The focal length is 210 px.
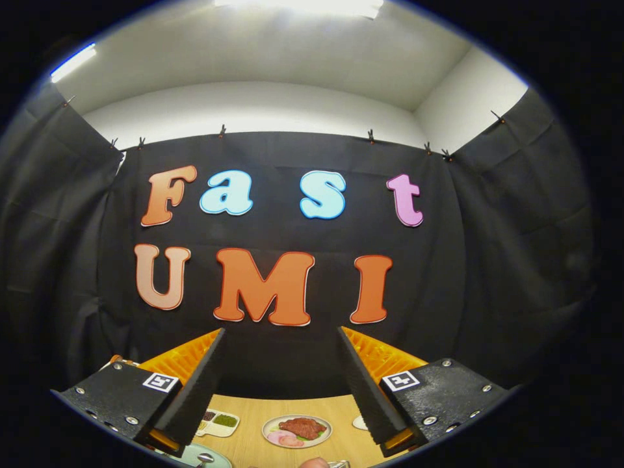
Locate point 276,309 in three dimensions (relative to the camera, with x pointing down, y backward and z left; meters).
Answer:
(0.303, -0.692, 0.118)

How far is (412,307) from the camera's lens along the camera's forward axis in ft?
2.497

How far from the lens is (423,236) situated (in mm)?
851

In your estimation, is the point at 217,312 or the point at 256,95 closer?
the point at 217,312

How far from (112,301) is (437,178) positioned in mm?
1756

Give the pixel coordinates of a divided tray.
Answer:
[218, 422]

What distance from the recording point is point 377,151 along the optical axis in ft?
3.090

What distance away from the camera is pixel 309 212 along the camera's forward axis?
31.36 inches

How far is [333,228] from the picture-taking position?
79.3cm

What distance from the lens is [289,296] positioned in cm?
70.9

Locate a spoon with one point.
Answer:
(204,459)

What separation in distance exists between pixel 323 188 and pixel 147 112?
1974mm

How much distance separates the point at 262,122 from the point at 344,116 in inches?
29.15

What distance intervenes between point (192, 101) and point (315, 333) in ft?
7.233

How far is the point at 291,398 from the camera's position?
596mm

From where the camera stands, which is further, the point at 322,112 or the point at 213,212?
the point at 322,112

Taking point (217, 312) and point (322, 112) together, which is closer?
point (217, 312)

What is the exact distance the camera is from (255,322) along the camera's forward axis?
0.671 m

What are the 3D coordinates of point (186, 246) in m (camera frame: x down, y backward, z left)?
(0.053, -0.712, 0.477)
